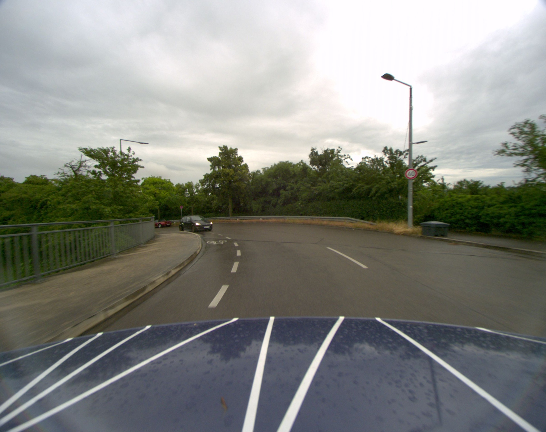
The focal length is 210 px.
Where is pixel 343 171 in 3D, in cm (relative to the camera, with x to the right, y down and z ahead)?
(664, -419, 1936)

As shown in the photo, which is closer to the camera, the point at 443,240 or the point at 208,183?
the point at 443,240

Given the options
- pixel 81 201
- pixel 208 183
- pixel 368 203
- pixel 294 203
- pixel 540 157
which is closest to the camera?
pixel 540 157

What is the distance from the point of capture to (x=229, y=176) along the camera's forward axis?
86.4 ft

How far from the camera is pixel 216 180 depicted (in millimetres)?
27772

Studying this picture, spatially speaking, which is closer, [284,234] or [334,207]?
[284,234]

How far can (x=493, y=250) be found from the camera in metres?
7.57

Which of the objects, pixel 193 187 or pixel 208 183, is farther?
pixel 193 187

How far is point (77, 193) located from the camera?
36.7 feet

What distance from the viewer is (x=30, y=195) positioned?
14203 mm

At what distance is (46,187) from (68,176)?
5.47 feet

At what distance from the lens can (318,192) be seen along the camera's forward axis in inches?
845

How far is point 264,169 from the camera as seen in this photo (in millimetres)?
29138

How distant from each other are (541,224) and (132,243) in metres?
16.1

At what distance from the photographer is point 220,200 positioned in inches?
1204

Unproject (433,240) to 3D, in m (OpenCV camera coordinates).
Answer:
(7.71, 1.14, 9.90)

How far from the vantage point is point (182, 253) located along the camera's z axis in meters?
7.78

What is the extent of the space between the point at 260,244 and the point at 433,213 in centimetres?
1284

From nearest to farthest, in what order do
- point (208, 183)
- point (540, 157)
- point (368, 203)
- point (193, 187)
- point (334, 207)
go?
point (540, 157) < point (368, 203) < point (334, 207) < point (208, 183) < point (193, 187)

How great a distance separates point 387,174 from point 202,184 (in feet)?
72.3

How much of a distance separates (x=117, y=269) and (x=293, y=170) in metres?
24.8

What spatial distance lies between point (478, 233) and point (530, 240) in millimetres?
2516

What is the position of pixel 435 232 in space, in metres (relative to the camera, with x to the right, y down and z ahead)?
(7.82, 0.77, 9.93)
